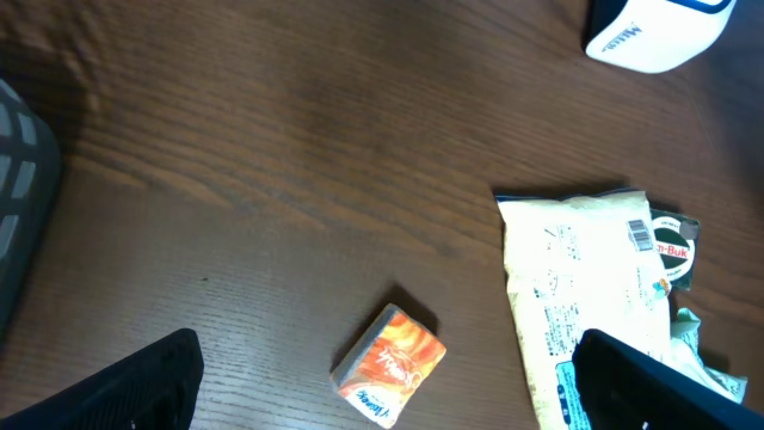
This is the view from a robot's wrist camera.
(1) To centre the white scanner, which direction would be counterproductive to pan, right or left?
Solution: left
(2) If the hand sits mid-frame, which side of it, left or right, has more room to spare because of the white scanner?
Solution: left
